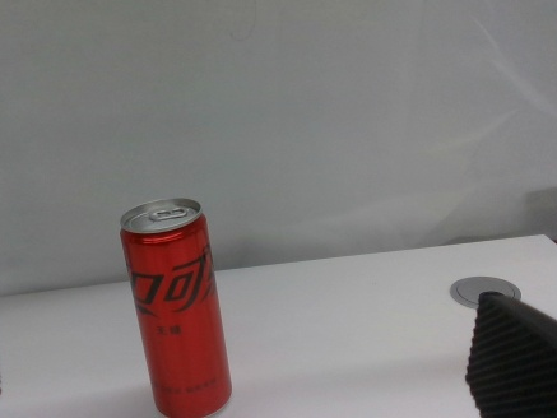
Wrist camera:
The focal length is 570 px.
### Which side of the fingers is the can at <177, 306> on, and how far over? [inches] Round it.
Left: 1 inch

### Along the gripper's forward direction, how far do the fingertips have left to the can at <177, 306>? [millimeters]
212 millimeters

